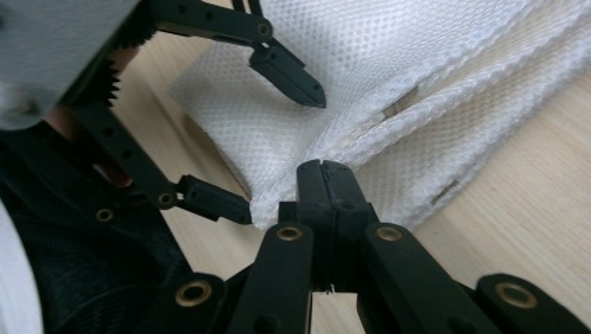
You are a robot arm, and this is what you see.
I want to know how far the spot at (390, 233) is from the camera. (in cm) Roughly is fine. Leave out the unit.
6
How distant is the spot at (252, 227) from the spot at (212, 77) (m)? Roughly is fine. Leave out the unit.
0.09
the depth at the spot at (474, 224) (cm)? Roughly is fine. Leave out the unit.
14
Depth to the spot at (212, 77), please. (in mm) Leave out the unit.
184
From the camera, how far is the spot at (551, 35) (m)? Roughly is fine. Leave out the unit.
0.14
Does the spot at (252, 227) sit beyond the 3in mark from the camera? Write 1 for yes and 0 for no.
1
